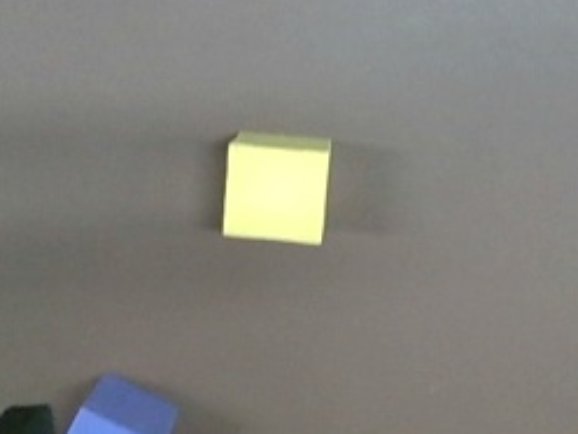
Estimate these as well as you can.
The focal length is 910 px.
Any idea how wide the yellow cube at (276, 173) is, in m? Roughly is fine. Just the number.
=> 0.06
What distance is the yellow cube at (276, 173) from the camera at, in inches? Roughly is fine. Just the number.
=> 22
